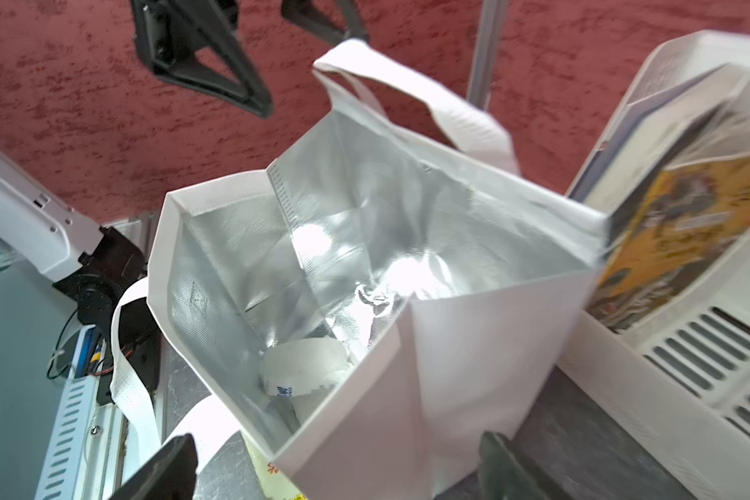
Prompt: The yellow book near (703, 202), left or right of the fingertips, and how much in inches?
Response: Close to 13.1 in right.

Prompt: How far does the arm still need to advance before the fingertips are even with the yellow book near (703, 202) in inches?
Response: 9.2 in in the pointing direction.

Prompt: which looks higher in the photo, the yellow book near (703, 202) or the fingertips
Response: In the photo, the yellow book near (703, 202) appears higher than the fingertips.

